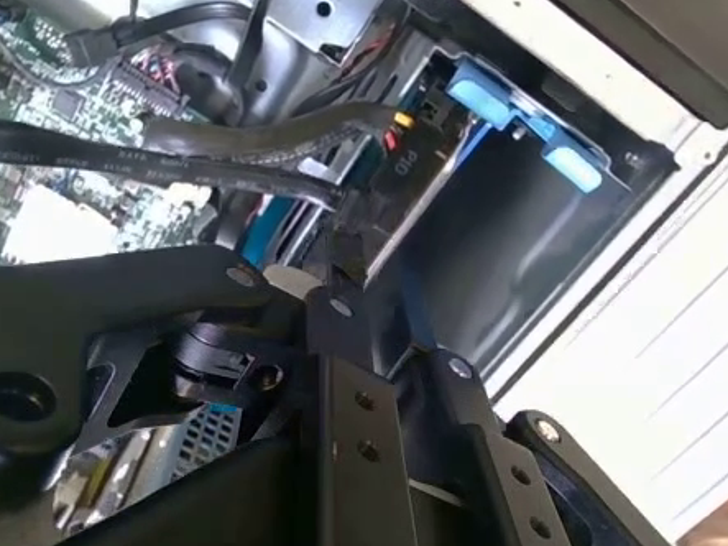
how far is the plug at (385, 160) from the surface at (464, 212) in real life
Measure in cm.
11.4 cm

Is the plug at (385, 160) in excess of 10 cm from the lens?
yep

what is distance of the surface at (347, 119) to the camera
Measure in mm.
167 mm

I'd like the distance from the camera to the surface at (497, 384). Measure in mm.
194 mm

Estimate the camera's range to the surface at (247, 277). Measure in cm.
11.0 cm

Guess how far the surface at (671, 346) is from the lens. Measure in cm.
38.7 cm

